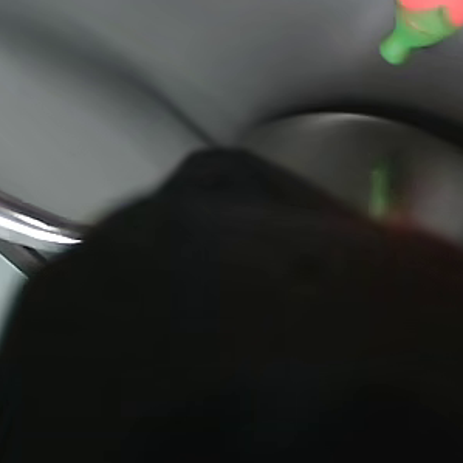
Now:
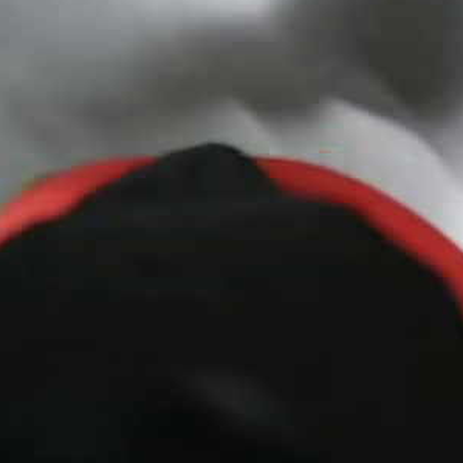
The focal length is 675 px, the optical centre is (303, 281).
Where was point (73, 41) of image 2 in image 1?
out of view
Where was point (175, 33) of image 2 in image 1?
out of view
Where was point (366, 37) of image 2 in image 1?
out of view
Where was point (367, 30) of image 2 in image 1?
out of view
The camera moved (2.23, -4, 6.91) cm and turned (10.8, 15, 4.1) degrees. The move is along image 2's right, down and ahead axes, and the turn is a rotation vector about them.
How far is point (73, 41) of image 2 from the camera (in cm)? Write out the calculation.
Same point in image 1: out of view, so can't triangulate
Depth ≈ 14.8 cm
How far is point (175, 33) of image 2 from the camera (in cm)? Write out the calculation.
Same point in image 1: out of view, so can't triangulate
Depth ≈ 14.4 cm
